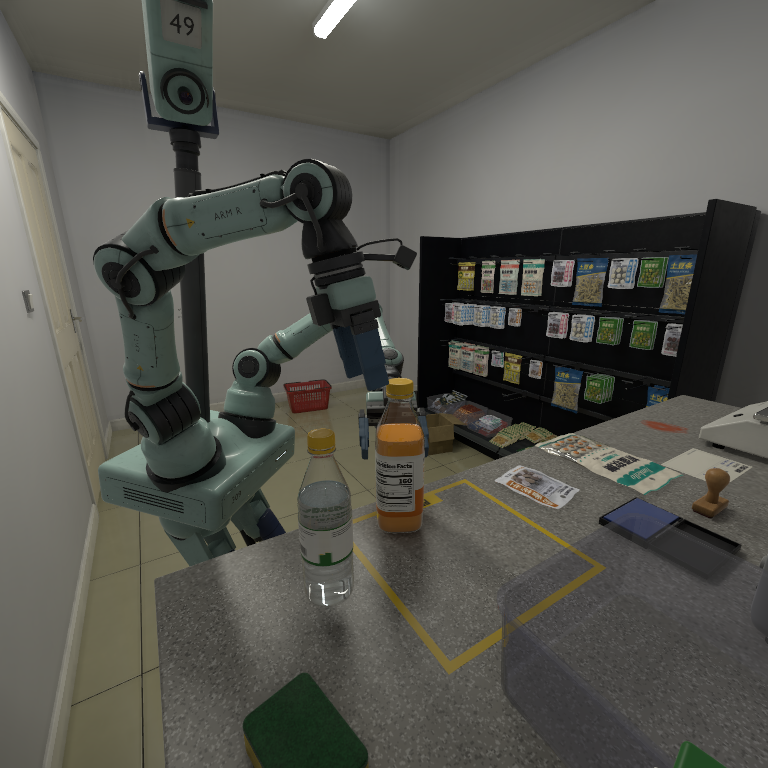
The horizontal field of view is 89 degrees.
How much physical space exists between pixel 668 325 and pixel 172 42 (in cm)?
224.3

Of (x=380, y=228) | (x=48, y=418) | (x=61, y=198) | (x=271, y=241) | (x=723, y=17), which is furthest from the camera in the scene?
(x=380, y=228)

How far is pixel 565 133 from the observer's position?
2.452 m

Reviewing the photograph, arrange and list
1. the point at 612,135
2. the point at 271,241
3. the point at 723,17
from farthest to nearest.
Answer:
the point at 271,241, the point at 612,135, the point at 723,17

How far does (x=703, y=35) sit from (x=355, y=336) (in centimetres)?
258.8

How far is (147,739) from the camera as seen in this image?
44.60 inches

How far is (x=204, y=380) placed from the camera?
3.098ft

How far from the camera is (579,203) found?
2.443 metres

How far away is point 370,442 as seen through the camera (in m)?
3.084

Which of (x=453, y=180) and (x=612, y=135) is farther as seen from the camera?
(x=453, y=180)

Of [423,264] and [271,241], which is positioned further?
[271,241]

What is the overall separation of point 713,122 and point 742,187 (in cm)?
34.9

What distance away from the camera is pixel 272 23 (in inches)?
83.68

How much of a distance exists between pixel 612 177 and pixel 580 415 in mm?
1437

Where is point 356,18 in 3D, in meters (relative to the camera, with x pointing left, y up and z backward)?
(0.147, 1.956, -2.088)

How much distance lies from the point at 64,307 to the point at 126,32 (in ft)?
5.238

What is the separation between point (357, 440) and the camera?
3.122 metres

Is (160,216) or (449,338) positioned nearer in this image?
(160,216)

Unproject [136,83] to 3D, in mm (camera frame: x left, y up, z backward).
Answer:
(1771, 2150, -2792)

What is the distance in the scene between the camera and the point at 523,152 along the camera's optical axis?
107.24 inches

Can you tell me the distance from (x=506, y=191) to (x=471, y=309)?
88.7 cm

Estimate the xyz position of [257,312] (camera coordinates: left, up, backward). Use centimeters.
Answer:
(121.1, 68.4, -373.4)

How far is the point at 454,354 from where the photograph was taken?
133.34 inches
